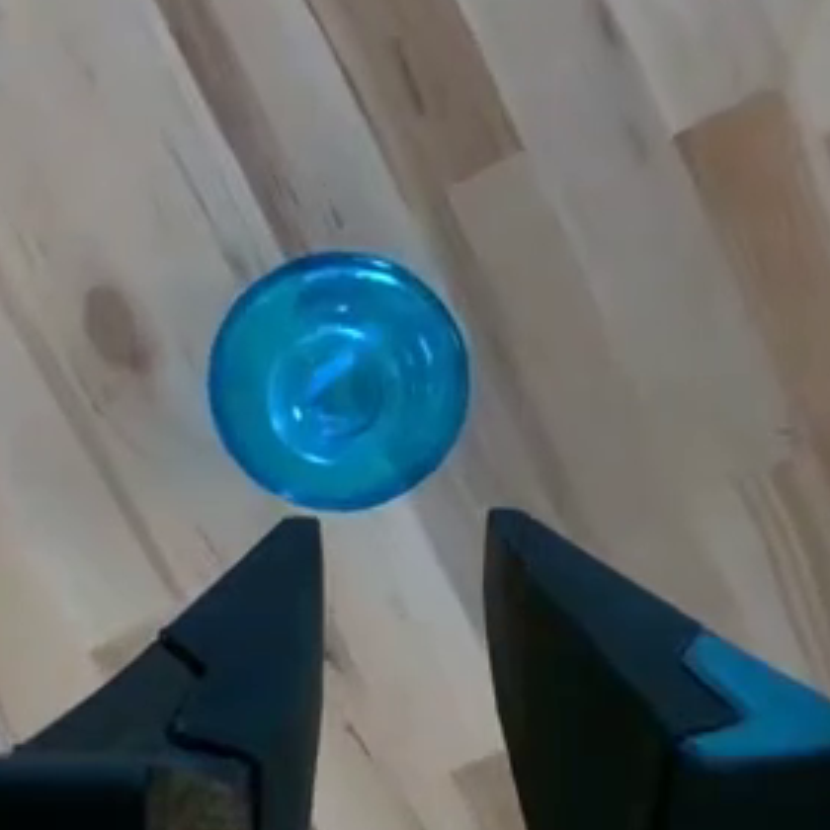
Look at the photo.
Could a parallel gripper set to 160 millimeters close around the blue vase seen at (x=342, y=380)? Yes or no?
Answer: yes
